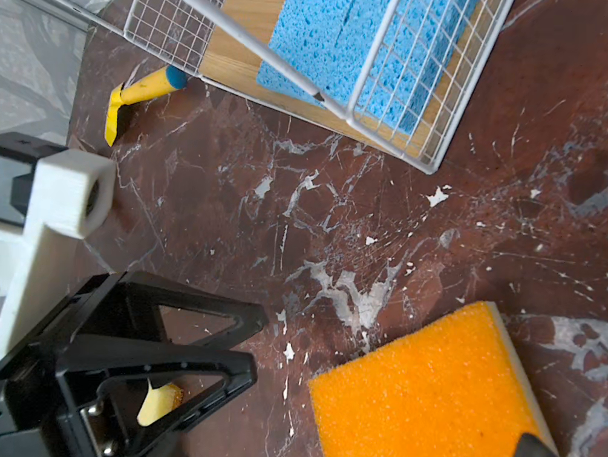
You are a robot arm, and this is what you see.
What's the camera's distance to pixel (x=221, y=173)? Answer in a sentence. Pixel (x=221, y=173) has a depth from the camera of 0.388 meters.
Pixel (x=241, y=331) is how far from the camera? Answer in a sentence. In camera coordinates, pixel (x=241, y=331) has a depth of 0.247 meters.
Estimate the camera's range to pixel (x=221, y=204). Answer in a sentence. The z-distance from the camera to pixel (x=221, y=204) is 0.379 meters.
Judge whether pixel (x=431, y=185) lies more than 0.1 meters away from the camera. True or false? true
